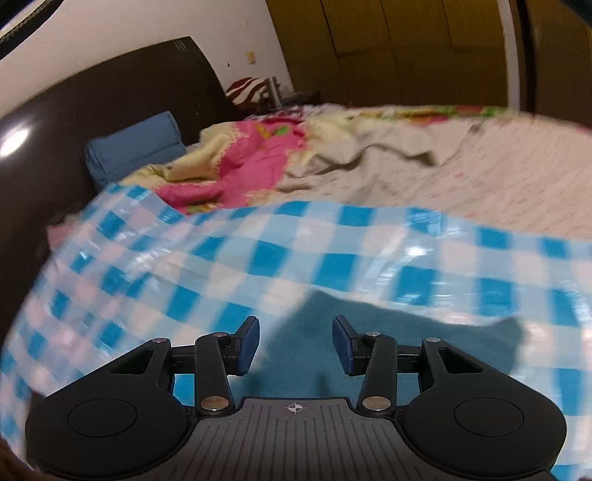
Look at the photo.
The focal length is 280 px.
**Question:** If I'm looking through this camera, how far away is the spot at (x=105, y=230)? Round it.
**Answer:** 51 cm

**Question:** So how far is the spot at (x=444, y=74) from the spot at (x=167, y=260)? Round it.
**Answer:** 193 cm

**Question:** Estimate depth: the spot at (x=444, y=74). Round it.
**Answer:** 133 cm

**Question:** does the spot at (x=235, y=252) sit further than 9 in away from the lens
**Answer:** Yes

